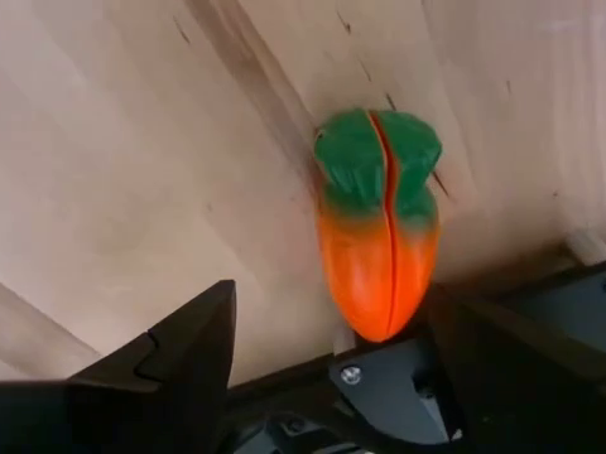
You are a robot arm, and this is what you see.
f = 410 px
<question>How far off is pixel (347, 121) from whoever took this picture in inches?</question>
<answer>4.5</answer>
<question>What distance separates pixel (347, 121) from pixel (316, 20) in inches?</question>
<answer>1.2</answer>
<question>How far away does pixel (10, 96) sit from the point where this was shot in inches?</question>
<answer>4.7</answer>
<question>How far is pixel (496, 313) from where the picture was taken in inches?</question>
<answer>3.5</answer>
